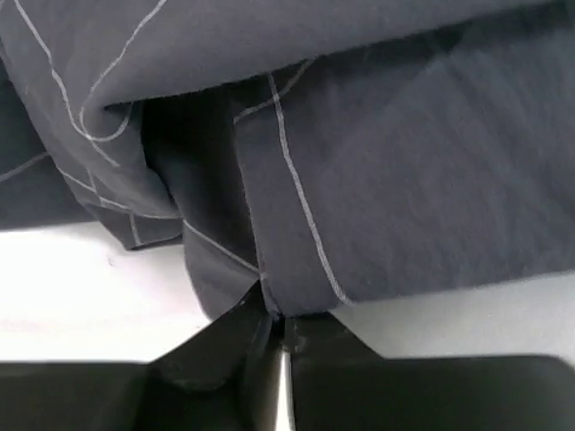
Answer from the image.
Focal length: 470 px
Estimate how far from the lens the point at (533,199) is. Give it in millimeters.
I'd say 105 mm.
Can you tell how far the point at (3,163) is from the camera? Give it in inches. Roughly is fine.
It's 8 in away.
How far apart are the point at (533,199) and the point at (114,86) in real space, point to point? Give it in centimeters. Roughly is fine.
About 10 cm, straight-line.
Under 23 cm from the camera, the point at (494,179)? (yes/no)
yes
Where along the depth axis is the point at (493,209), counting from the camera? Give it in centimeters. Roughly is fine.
I'd estimate 11 cm.
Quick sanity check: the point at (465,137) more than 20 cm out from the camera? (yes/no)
no
